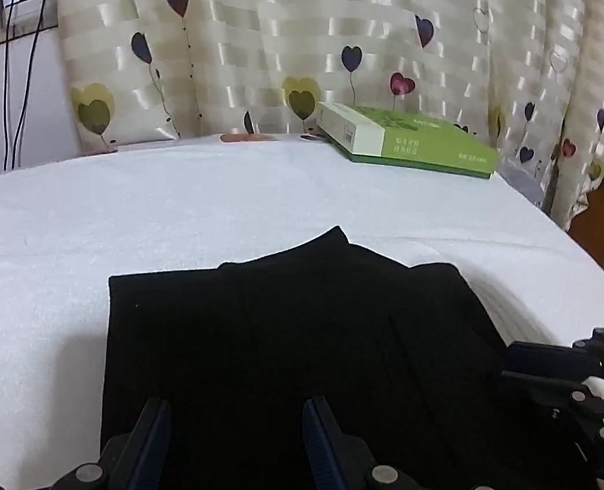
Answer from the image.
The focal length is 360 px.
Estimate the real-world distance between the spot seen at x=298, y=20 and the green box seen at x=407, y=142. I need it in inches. 10.0 inches
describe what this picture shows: A folded black cloth item lies on a white-covered surface in front of dark gripper fingers, with a green and white box and heart-patterned curtains behind it.
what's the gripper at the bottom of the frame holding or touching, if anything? Possibly touching the black cloth
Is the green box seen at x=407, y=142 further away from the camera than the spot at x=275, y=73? No
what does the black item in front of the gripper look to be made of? It looks like soft fabric.
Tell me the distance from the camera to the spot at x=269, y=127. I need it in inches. 21.9 inches
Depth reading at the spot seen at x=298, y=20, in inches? 18.5 inches
